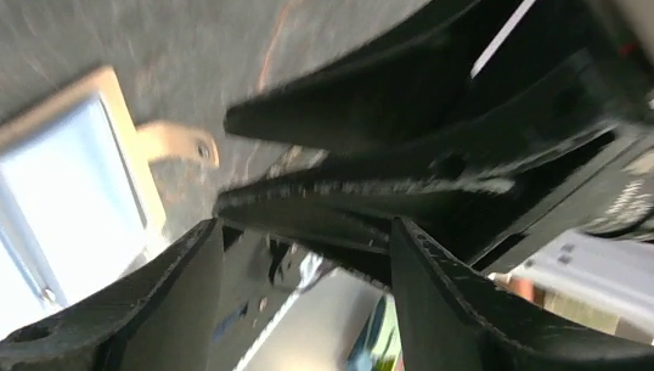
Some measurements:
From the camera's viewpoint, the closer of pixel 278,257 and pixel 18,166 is pixel 18,166.
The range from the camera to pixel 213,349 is 409 mm.
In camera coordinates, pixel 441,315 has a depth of 91 mm.
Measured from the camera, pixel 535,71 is 159 mm away.
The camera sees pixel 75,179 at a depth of 252 mm.
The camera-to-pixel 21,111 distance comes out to 225 mm.
